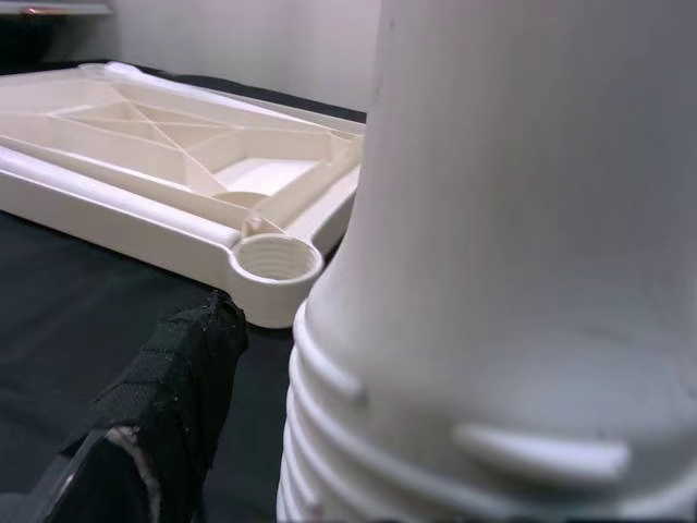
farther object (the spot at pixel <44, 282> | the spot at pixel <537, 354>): The spot at pixel <44, 282>
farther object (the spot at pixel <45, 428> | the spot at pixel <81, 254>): The spot at pixel <81, 254>
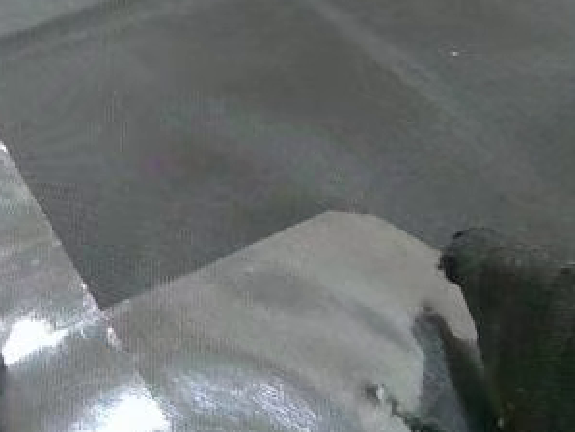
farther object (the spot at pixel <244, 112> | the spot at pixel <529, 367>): The spot at pixel <244, 112>
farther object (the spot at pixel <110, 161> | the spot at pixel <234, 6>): The spot at pixel <234, 6>
